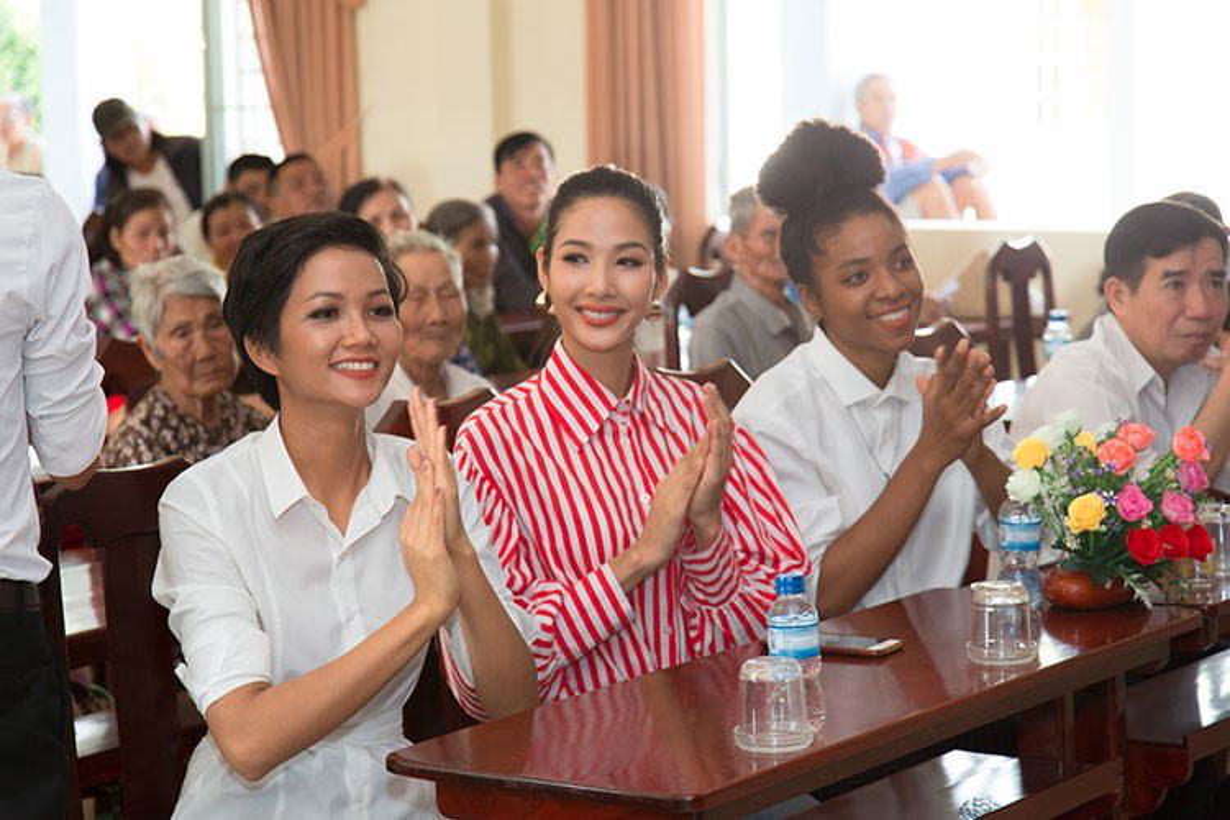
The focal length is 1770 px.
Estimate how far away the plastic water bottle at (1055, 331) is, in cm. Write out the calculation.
Edge pixels: (1065, 309), (1045, 359)
Physical size ≈ 15.7 cm
Size in pixels = √((1065 - 1045)² + (359 - 309)²) = 54 px
Distance from the camera = focal length × physical size / size in pixels = 1770 × 15.7 / 54 = 514.6 cm
